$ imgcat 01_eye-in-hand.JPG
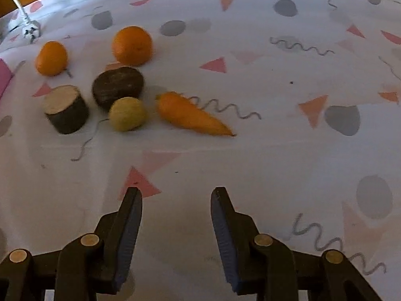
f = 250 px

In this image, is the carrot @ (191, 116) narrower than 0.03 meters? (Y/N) Y
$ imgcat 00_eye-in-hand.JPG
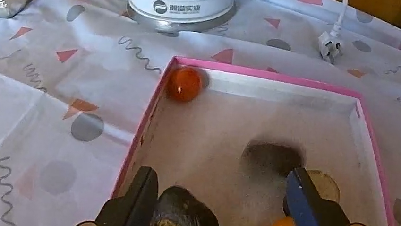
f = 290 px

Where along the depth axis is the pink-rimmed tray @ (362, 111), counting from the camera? approx. 0.243 meters
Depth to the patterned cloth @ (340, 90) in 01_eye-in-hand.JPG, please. approx. 0.164 meters
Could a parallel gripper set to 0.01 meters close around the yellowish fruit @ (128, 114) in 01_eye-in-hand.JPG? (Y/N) N
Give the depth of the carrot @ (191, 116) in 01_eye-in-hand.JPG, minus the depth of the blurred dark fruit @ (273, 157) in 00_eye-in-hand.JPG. -0.064 meters
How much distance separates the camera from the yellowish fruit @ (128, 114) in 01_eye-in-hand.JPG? approx. 0.167 meters
